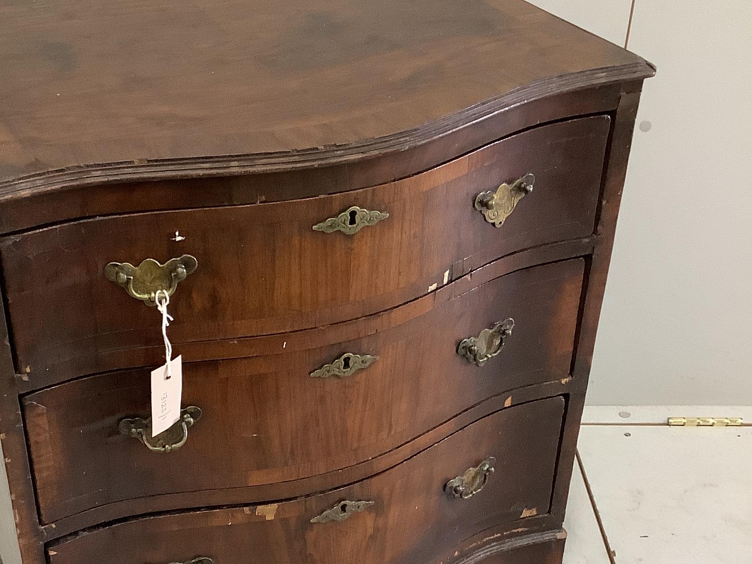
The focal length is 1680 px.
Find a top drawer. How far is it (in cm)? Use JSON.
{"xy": [297, 253], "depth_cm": 146.1}
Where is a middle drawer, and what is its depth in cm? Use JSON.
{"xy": [304, 396], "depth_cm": 154.9}
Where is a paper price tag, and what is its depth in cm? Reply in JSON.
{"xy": [166, 396], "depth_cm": 147.4}
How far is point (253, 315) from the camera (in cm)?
148.4
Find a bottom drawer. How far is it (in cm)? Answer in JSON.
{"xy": [297, 552], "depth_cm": 166.0}
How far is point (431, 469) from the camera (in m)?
1.692
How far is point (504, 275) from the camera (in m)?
1.620
